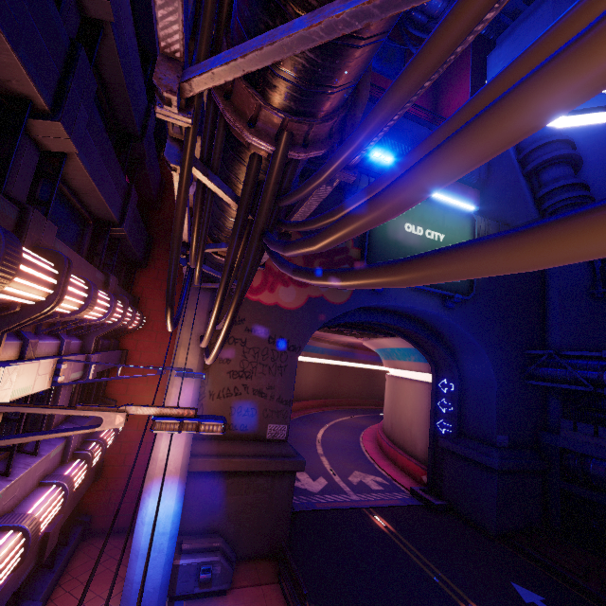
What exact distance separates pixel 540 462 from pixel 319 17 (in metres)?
24.6

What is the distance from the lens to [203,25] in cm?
288

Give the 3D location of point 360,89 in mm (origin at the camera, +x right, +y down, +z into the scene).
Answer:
(671, -2499, 3547)

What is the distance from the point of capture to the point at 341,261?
52.7 ft

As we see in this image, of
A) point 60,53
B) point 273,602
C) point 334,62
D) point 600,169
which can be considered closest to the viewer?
point 334,62

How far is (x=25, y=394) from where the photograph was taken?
570 centimetres

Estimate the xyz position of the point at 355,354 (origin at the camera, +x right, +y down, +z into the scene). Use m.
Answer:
(10.42, 10.23, 60.09)

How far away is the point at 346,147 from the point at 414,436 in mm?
28172

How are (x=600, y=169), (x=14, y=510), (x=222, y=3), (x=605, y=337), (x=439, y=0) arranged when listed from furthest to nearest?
1. (x=439, y=0)
2. (x=600, y=169)
3. (x=605, y=337)
4. (x=14, y=510)
5. (x=222, y=3)

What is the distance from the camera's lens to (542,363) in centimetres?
1972

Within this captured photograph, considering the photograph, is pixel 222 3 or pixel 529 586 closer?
pixel 222 3

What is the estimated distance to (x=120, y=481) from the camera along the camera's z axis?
13.3m

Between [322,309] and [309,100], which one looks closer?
[309,100]

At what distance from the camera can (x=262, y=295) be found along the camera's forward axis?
1438cm

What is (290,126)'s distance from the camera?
323 cm

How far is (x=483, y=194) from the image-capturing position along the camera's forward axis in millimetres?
23000

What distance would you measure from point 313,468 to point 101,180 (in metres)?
23.9

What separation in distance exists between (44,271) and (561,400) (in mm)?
25248

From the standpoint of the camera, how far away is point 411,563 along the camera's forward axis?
13781mm

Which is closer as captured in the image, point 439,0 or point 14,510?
point 14,510

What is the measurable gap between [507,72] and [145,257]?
50.9 feet

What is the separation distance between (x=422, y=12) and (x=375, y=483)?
45402 mm

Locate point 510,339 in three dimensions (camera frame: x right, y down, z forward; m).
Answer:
(13.54, 2.37, 19.73)
